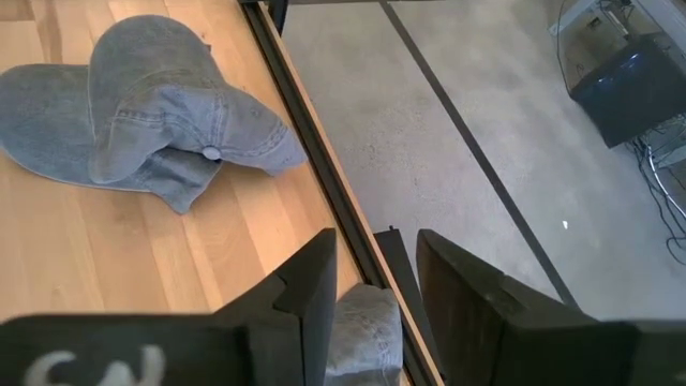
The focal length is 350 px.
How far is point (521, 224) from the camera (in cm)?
174.8
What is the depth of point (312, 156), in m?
0.43
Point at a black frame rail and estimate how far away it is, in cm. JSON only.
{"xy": [366, 257], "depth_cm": 40.1}
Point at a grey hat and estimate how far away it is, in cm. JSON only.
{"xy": [130, 122], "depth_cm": 27.8}
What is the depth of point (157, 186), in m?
0.34
